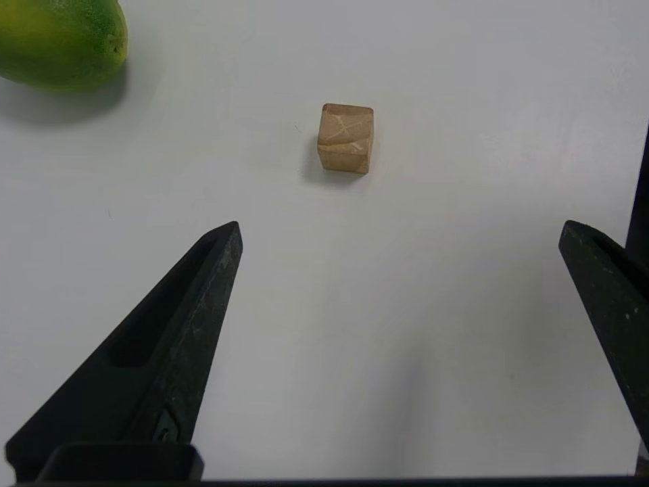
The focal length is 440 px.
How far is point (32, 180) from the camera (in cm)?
23.9
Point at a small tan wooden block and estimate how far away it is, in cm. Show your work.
Pixel: (345, 136)
Edges: (341, 170), (349, 106)
Size in the image = sqrt((349 - 341)^2 + (170 - 106)^2) = 64 px
Real size ≈ 3.2 cm
Depth = focal length * real size / size in the image = 440 * 3.2 / 64 = 22.0 cm
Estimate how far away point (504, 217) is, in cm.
22.8
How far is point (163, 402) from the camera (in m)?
0.074
